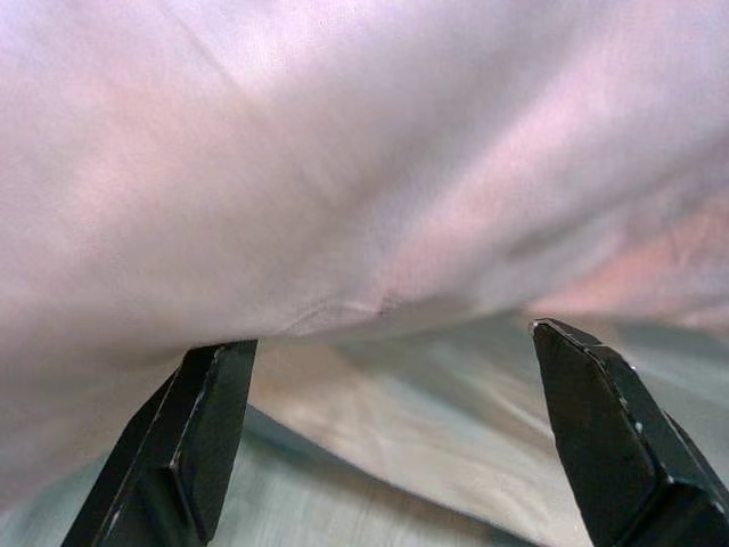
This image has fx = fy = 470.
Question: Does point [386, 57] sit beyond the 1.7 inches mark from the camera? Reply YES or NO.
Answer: YES

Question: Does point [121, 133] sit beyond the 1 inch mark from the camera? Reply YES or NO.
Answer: YES

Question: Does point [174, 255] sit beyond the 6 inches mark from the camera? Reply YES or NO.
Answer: NO

